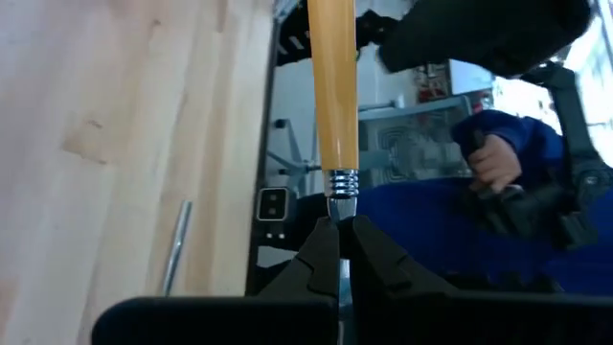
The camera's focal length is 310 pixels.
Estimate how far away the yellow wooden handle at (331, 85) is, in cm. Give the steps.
Physical span ≈ 1.5 cm
Edges: (314, 86), (356, 84)
Span in pixels = √((356 - 314)² + (86 - 84)²) = 42 px
Distance from the camera = focal length · physical span / span in pixels = 310 · 1.5 / 42 = 11.1 cm
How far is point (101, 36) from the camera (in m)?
0.260
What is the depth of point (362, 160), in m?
1.506
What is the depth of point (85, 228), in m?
0.237
